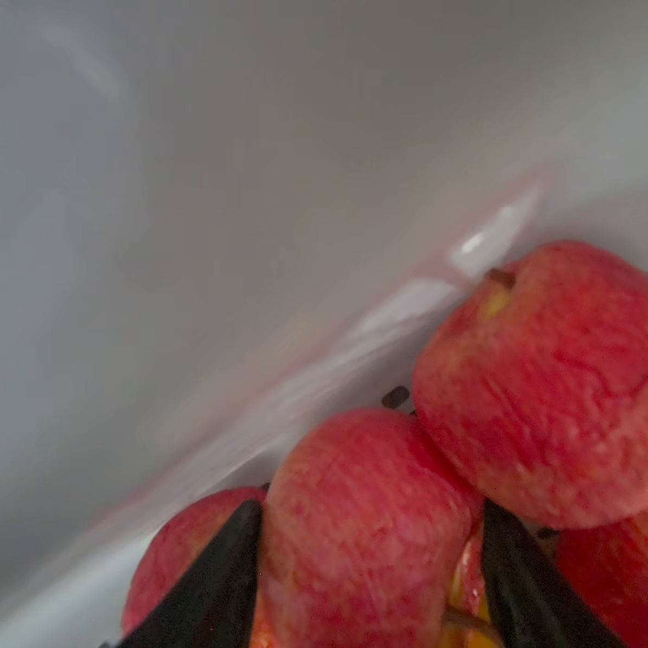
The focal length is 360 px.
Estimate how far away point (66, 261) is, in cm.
13.7
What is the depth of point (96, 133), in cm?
12.5
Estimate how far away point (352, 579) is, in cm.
7.3
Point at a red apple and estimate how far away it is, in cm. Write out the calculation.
Pixel: (362, 533)
Edge pixels: (263, 528), (475, 528)
Size in pixels = 475 - 263 = 212 px
True size ~ 4.9 cm
Depth = focal length * true size / size in pixels = 360 * 4.9 / 212 = 8.3 cm
